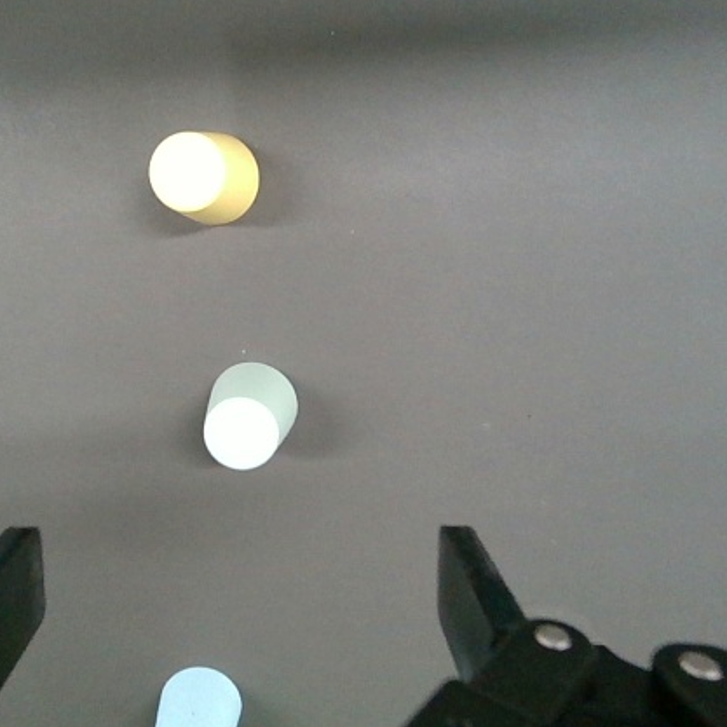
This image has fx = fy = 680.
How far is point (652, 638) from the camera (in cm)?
59.7
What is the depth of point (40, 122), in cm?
57.0
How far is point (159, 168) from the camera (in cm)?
48.3
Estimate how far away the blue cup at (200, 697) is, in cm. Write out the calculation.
True size ≈ 7.4 cm
Endpoints: (159, 697), (241, 697)
Size in the image = 241 - 159 = 82 px
Distance from the camera = focal length * true size / size in the image = 680 * 7.4 / 82 = 61.4 cm
